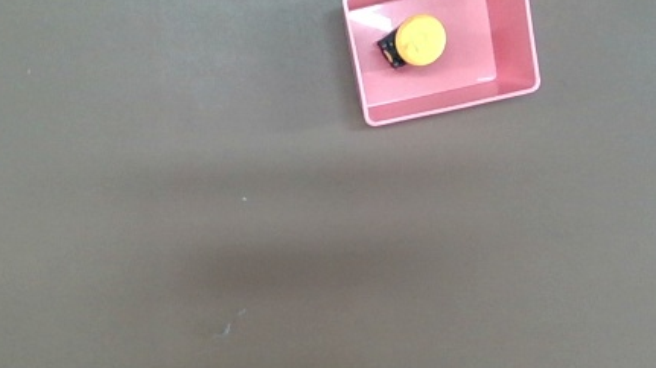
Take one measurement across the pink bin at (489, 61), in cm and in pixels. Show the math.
Physical size ≈ 14.9 cm
Edge pixels: (353, 60), (530, 21)
Size in pixels = √((530 − 353)² + (60 − 21)²) = 181 px
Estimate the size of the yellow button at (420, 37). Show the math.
Physical size ≈ 3.7 cm
Edge pixels: (420, 15), (420, 64)
Size in pixels = 64 − 15 = 49 px
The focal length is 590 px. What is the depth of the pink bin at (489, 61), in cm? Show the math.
Distance from the camera = focal length × physical size ÷ size in pixels = 590 × 14.9 ÷ 181 = 48.6 cm
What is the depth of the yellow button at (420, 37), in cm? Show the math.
Distance from the camera = focal length × physical size ÷ size in pixels = 590 × 3.7 ÷ 49 = 44.6 cm
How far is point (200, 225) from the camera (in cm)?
56.5
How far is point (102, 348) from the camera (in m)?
0.59
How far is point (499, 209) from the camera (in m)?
0.56
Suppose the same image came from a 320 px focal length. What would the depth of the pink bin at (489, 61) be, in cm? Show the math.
Distance from the camera = focal length × physical size ÷ size in pixels = 320 × 14.9 ÷ 181 = 26.3 cm
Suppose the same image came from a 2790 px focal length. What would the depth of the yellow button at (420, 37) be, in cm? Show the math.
Distance from the camera = focal length × physical size ÷ size in pixels = 2790 × 3.7 ÷ 49 = 210.7 cm
